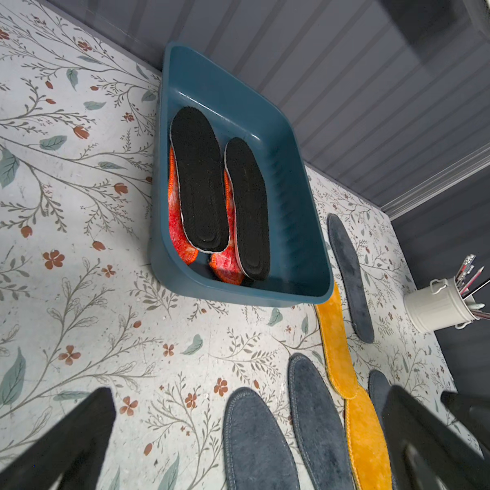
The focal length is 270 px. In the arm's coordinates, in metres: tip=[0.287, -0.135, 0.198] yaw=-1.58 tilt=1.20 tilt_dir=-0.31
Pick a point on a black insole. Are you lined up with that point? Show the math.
Black insole: at (194, 143)
Where the gripper would land, going straight down: (107, 433)
Gap right in the image ≈ 0.017 m
Gap up in the image ≈ 0.318 m
Image right, in the arm's axes = (cos(yaw), sin(yaw)) = (cos(-1.58), sin(-1.58)) = (-0.009, -1.000)
Image up, in the arm's axes = (-sin(yaw), cos(yaw)) = (1.000, -0.009)
Move = gap right × image right + gap up × image up = 0.017 × (-0.009, -1.000) + 0.318 × (1.000, -0.009) = (0.318, -0.020) m
New position = tip + move = (0.287, -0.135) + (0.318, -0.020) = (0.605, -0.155) m
Length of the move = √(0.318² + (-0.020)²) = 0.319 m
Lined up (within 0.02 m)? 0.319 ≥ 0.02, so no
